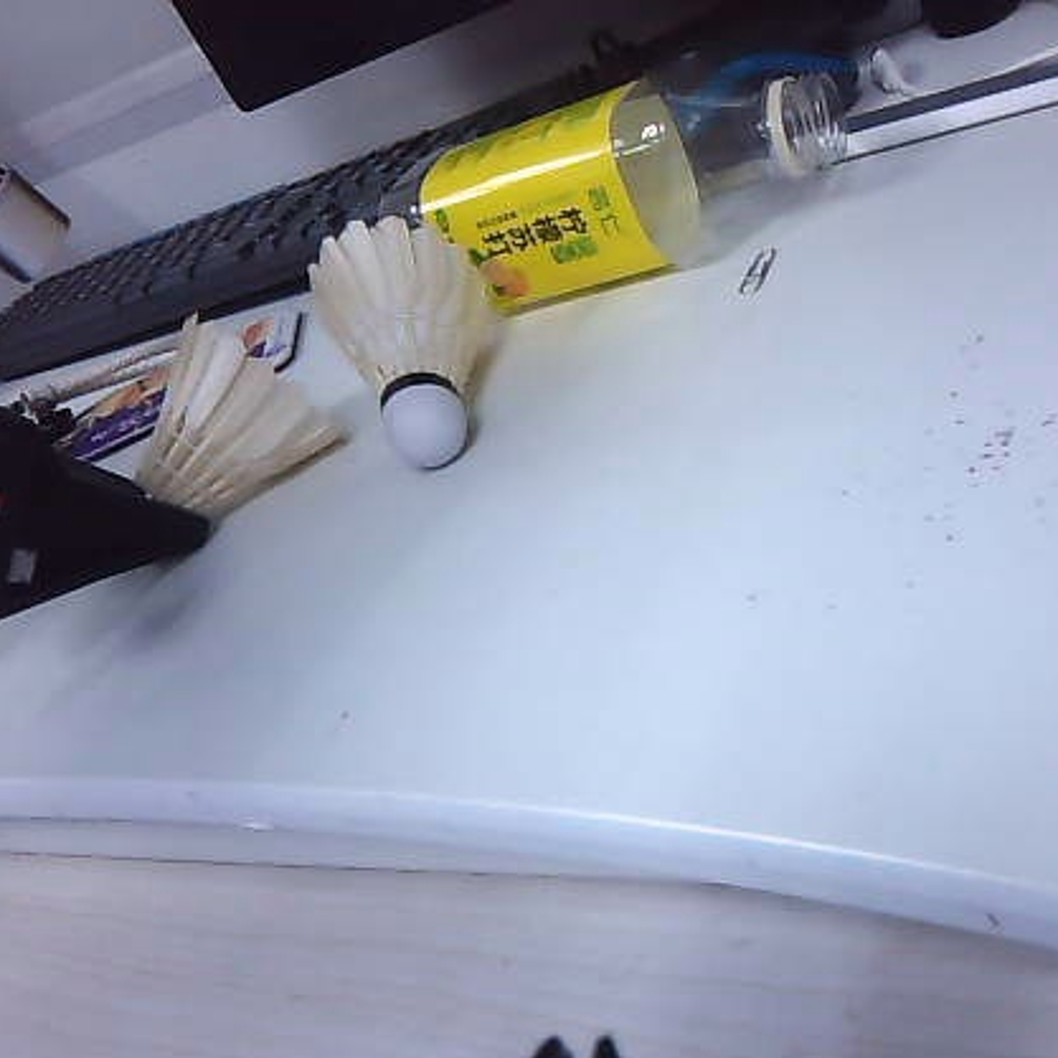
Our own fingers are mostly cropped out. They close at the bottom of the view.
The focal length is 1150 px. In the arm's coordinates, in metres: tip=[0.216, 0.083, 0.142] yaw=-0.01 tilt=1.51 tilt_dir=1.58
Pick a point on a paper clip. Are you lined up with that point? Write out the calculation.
Paper clip: pixel (759, 272)
Going straight down, the gripper lands: below the image
Gap right in the image ≈ 0.005 m
Gap up in the image ≈ 0.329 m
Image right, in the arm's axes = (cos(yaw), sin(yaw)) = (cos(-0.01), sin(-0.01)) = (1.000, -0.010)
Image up, in the arm's axes = (-sin(yaw), cos(yaw)) = (0.010, 1.000)
Move = gap right * image right + gap up * image up = 0.005 * (1.000, -0.010) + 0.329 * (0.010, 1.000) = (0.008, 0.329) m
New position = tip + move = (0.216, 0.083) + (0.008, 0.329) = (0.224, 0.412) m
Length of the move = sqrt(0.008^2 + 0.329^2) = 0.329 m
Lined up (within 0.02 m)? 0.329 >= 0.02, so no
